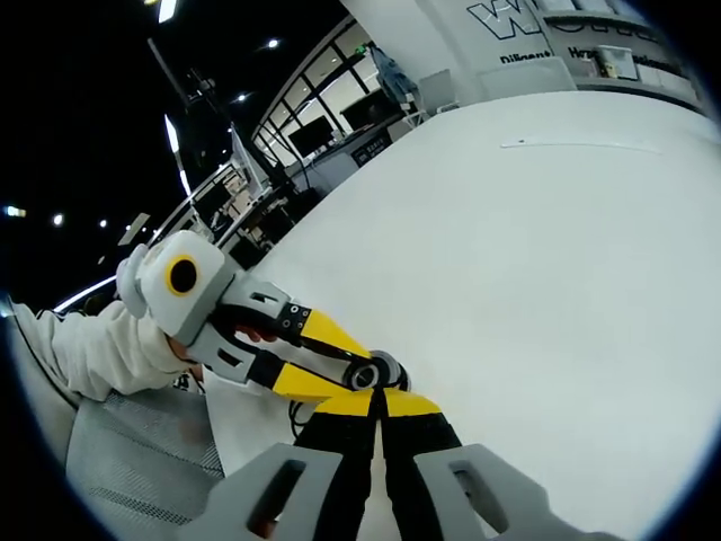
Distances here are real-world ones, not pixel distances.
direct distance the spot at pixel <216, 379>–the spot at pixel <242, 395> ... 9.9 cm
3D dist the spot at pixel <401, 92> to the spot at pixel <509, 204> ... 231.8 cm
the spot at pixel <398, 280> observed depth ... 21.7 cm
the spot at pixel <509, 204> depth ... 20.4 cm
